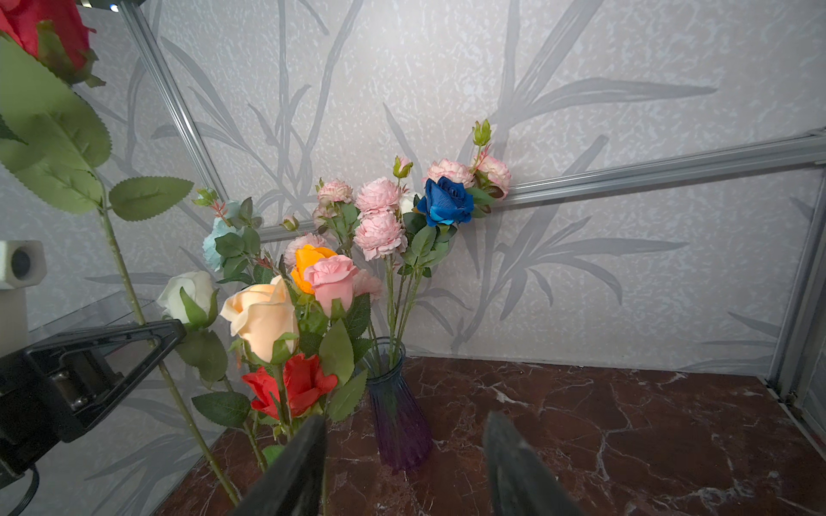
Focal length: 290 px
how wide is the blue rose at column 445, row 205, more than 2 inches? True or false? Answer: true
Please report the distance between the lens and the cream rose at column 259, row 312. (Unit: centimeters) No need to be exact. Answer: Looks like 20 centimeters.
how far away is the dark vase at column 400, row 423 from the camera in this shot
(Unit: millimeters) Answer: Its depth is about 512 millimeters.
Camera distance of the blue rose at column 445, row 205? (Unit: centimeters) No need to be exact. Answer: Its depth is about 37 centimeters.
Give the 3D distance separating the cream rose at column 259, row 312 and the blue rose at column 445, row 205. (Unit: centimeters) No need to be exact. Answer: My estimate is 25 centimeters.
